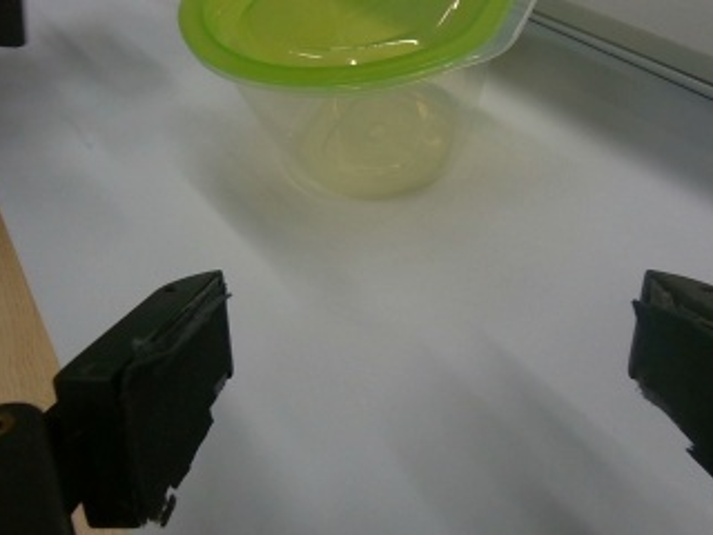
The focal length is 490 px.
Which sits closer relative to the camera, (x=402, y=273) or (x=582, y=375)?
(x=582, y=375)

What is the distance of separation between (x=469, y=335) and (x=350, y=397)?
40mm

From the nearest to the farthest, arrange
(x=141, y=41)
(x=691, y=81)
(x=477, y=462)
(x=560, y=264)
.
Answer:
(x=477, y=462) < (x=560, y=264) < (x=691, y=81) < (x=141, y=41)

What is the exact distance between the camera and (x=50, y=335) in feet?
0.57

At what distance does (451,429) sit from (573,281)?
61mm

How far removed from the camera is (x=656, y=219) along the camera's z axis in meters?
0.15

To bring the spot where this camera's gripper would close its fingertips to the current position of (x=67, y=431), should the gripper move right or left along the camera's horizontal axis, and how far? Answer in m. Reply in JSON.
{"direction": "left", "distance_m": 0.053}

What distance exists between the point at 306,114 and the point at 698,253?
16.0 centimetres

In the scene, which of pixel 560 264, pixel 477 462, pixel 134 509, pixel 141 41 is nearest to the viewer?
pixel 134 509

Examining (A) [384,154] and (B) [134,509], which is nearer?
(B) [134,509]

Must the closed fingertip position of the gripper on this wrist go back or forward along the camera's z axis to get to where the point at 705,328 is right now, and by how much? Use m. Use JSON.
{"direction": "back", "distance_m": 0.042}

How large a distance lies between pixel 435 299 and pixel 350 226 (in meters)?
0.04

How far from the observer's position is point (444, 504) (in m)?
0.12

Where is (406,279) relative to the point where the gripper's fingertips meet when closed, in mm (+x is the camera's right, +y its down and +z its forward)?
(0, -2, 49)

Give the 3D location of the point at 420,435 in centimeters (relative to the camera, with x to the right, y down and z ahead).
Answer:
(1.8, 4.6, 13.3)

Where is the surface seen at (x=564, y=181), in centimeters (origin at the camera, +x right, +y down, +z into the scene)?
(7.6, -3.1, 17.0)

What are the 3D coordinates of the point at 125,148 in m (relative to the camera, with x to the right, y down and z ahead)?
(-0.103, -0.054, 0.224)

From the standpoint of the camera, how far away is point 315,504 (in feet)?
0.42

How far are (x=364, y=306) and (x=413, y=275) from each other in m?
0.02

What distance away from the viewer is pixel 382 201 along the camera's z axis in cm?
18.1

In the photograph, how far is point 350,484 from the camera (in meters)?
0.13

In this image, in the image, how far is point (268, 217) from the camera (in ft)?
0.61

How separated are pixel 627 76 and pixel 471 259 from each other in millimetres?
111

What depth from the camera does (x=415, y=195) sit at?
180 millimetres

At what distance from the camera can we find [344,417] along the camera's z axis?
13.9 cm

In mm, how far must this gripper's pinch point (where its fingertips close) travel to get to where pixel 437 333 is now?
40

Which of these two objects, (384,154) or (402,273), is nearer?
(402,273)
